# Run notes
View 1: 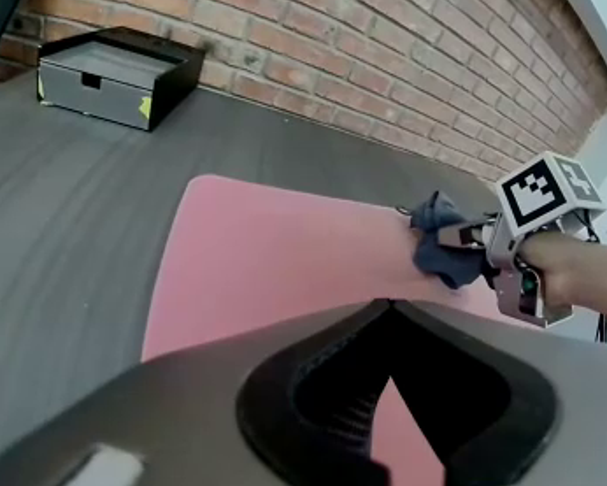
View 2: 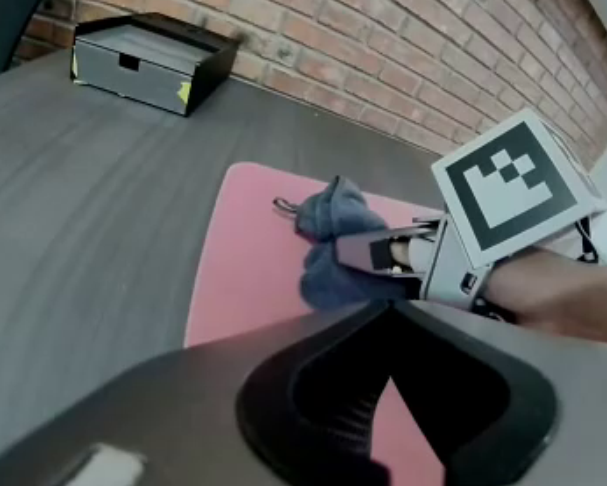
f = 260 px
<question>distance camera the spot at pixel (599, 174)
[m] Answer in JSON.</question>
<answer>{"answer_m": 0.712}</answer>
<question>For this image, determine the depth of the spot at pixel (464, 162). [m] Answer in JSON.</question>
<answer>{"answer_m": 0.117}</answer>
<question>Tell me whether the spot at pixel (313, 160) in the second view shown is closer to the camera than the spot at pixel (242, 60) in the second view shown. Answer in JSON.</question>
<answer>{"answer": true}</answer>
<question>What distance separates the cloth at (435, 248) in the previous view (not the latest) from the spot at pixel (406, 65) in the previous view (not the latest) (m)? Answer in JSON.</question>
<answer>{"answer_m": 0.488}</answer>
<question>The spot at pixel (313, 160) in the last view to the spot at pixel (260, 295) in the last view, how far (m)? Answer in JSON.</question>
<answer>{"answer_m": 0.252}</answer>
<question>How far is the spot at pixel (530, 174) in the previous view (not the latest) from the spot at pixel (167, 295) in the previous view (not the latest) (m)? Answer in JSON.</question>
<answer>{"answer_m": 0.329}</answer>
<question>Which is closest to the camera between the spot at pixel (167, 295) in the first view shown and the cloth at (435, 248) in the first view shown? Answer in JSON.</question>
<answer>{"answer": "spot at pixel (167, 295) in the first view shown"}</answer>
